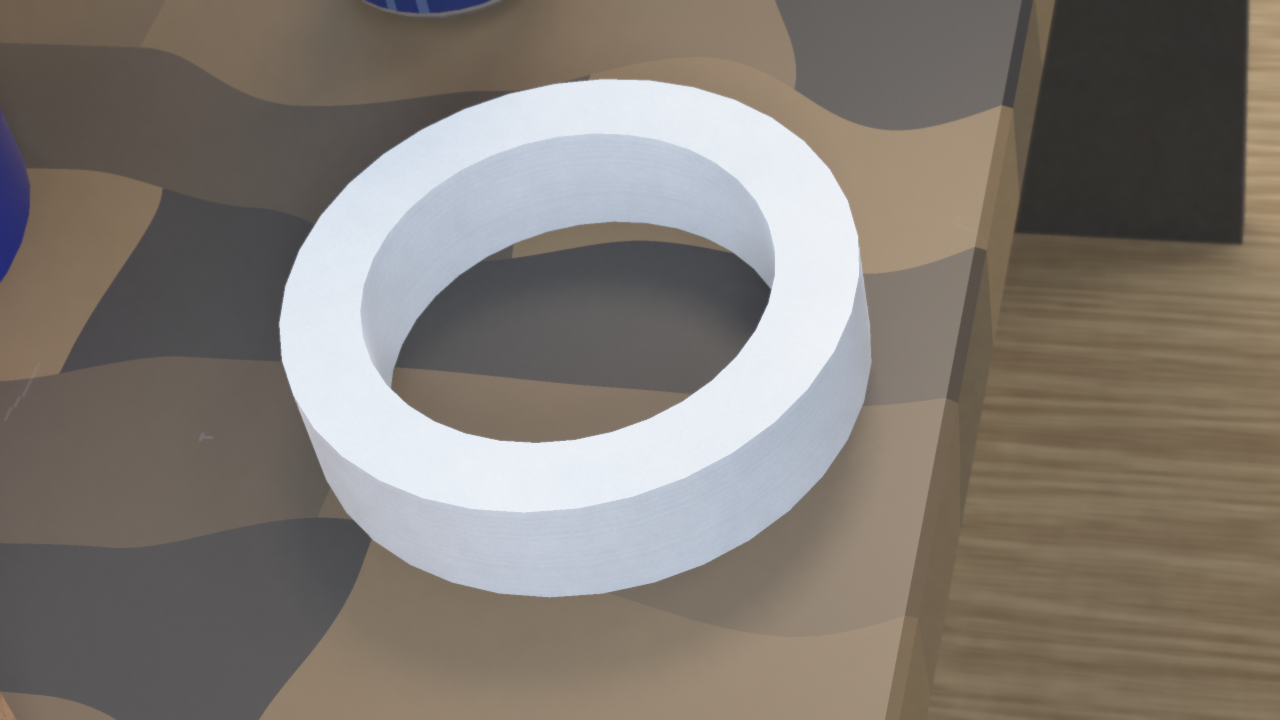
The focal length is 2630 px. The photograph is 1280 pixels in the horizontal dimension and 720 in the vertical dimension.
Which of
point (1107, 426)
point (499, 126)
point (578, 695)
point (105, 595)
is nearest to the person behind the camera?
point (578, 695)

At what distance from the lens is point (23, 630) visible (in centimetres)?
47.1

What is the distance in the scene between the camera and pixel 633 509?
1.447 feet

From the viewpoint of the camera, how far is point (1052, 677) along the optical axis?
123.1cm

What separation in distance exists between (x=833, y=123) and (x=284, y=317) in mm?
120

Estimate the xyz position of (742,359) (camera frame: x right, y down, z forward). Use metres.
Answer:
(0.018, 0.000, 0.455)

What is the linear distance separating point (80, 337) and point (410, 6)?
102mm

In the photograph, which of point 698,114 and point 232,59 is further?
point 232,59

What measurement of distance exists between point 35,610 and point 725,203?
14.7 cm

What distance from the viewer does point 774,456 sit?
0.450 m

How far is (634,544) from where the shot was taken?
0.448 metres

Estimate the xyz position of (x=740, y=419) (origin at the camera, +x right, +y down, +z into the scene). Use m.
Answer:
(0.017, 0.010, 0.446)

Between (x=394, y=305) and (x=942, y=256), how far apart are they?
0.104 meters

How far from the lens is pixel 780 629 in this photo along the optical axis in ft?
1.462

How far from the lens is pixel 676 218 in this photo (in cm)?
51.0

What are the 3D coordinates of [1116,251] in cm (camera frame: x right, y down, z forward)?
(25.4, -5.8, 140.2)

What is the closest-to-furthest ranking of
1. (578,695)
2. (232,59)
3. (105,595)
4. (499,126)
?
(578,695) → (105,595) → (499,126) → (232,59)

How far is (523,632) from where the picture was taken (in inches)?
17.86

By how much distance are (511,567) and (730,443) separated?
4.4cm

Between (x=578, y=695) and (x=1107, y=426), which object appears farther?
(x=1107, y=426)

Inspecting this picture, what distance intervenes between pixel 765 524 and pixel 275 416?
10.0 centimetres

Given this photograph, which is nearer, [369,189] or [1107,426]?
[369,189]

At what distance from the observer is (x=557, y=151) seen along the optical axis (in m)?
0.503
